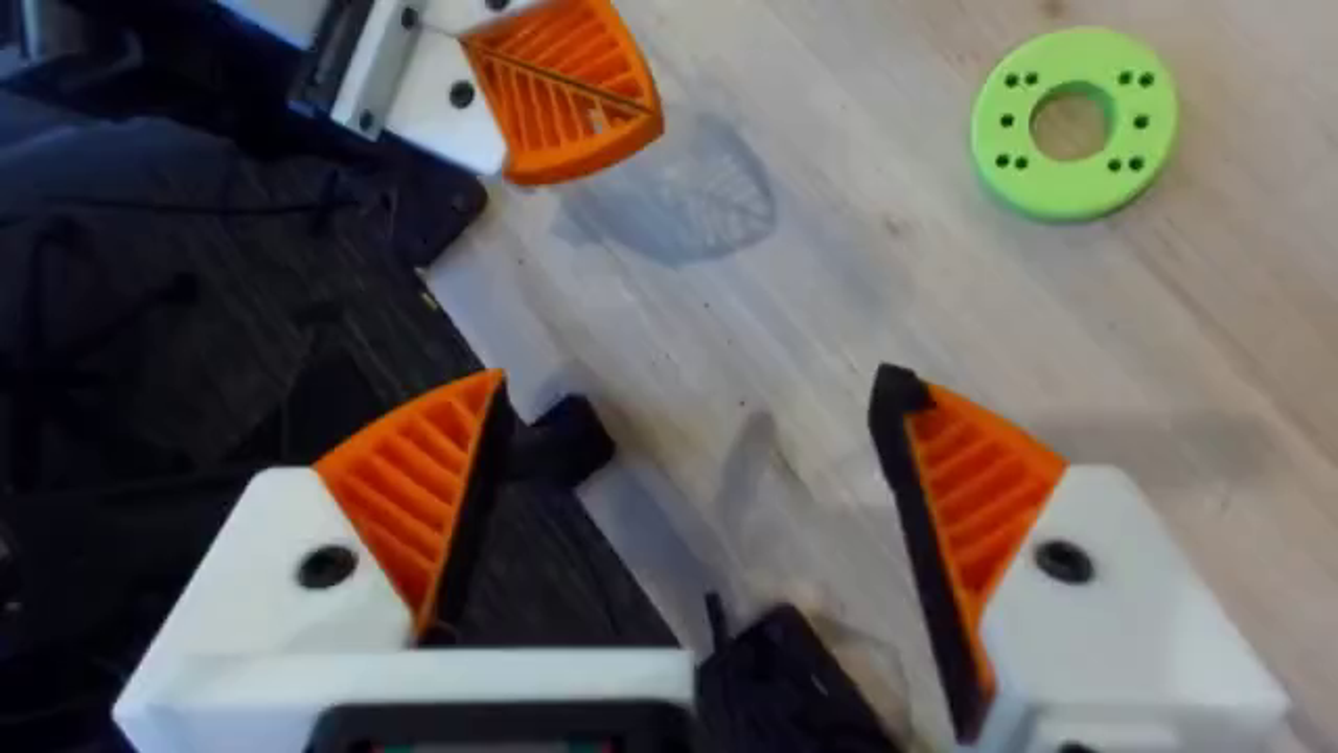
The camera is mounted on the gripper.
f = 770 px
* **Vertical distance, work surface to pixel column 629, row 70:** 17 cm
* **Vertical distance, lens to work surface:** 42 cm
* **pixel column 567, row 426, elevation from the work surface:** 2 cm
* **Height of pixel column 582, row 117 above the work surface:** 17 cm
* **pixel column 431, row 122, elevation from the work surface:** 18 cm
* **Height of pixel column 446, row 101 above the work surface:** 18 cm
